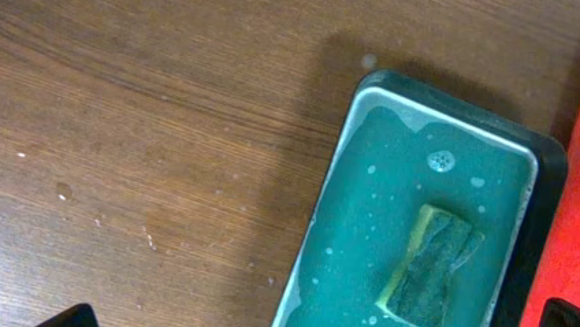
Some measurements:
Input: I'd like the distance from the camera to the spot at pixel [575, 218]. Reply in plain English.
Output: Seen from the camera, the spot at pixel [575, 218] lies at a depth of 38.0 centimeters.
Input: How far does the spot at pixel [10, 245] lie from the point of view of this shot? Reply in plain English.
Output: The spot at pixel [10, 245] sits 34.9 centimeters from the camera.
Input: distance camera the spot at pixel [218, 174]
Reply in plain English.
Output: The spot at pixel [218, 174] sits 36.3 centimeters from the camera.
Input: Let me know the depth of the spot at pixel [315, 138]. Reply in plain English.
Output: The spot at pixel [315, 138] has a depth from the camera of 37.1 centimeters.
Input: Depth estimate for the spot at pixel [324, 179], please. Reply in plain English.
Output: The z-distance from the camera to the spot at pixel [324, 179] is 35.8 centimeters.
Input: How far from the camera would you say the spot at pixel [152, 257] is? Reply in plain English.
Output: The camera is separated from the spot at pixel [152, 257] by 35.5 centimeters.
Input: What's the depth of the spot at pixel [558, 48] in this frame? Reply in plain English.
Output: From where the picture was taken, the spot at pixel [558, 48] is about 39.3 centimeters away.
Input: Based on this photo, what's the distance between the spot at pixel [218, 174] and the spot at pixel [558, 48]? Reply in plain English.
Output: A string stretched from the spot at pixel [218, 174] to the spot at pixel [558, 48] would measure 32.8 centimeters.
